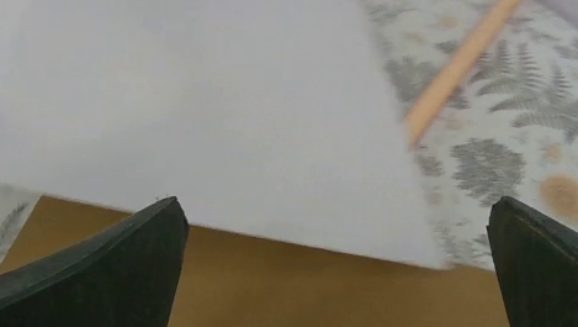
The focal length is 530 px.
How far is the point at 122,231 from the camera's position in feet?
0.389

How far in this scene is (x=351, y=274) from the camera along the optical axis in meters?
0.327

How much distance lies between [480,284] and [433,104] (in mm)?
139

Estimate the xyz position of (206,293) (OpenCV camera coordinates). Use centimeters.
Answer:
(-4.7, 7.4, 31.5)

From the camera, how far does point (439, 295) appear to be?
1.062ft

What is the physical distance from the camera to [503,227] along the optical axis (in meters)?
0.131

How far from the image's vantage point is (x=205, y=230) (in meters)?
0.337

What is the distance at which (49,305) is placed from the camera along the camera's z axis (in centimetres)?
8.6

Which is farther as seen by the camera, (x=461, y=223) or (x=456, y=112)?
(x=456, y=112)

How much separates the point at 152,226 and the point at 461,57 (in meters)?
0.360

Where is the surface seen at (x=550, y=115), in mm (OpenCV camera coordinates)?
(217, -40, 422)

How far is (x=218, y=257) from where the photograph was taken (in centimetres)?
32.8

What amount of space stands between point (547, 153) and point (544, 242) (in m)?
0.330

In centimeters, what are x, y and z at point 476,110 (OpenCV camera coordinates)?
(15.2, -4.3, 41.7)

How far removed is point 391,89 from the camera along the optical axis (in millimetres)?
419

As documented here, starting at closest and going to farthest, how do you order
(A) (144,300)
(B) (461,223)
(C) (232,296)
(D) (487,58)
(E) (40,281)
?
(E) (40,281) < (A) (144,300) < (C) (232,296) < (B) (461,223) < (D) (487,58)

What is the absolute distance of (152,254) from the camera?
0.128 meters

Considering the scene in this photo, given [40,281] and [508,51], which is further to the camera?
[508,51]

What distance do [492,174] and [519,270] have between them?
0.281 meters

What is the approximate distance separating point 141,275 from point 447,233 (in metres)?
0.271

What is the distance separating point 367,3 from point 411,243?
0.244 meters

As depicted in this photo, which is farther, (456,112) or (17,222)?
(456,112)

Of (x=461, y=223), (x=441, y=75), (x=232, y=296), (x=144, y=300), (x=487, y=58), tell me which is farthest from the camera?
(x=487, y=58)
